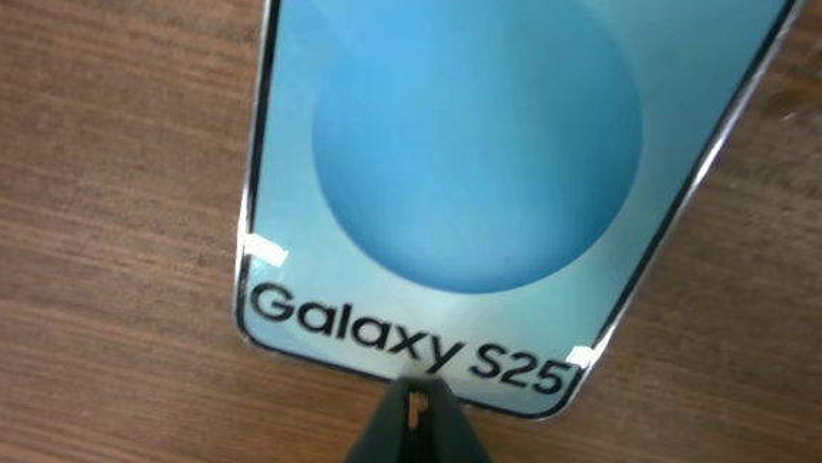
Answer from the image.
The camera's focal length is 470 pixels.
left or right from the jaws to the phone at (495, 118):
right
